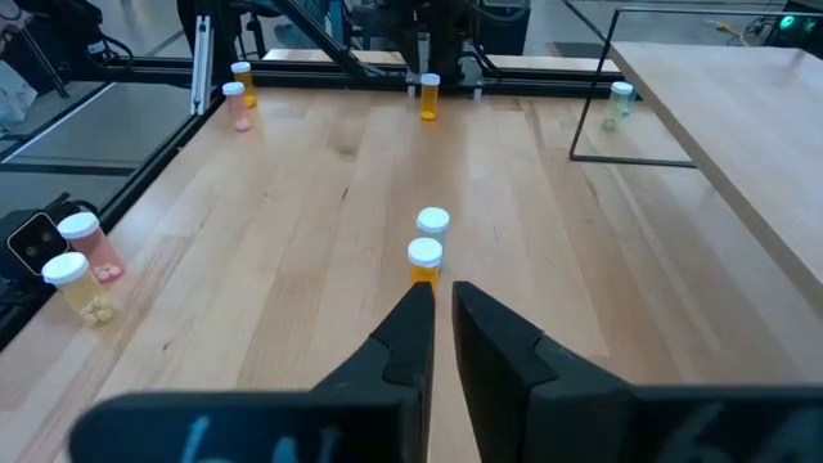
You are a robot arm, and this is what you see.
Is a rightward sweep from the image centre the one that risks meeting the white cap located at (x=64, y=269)? Return JSON. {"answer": "no"}
If the robot turned its wrist camera as little as possible so that the red-pink medicine bottle located at (x=79, y=226) ended up dead centre, would it turn right or left? Return JSON. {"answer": "left"}
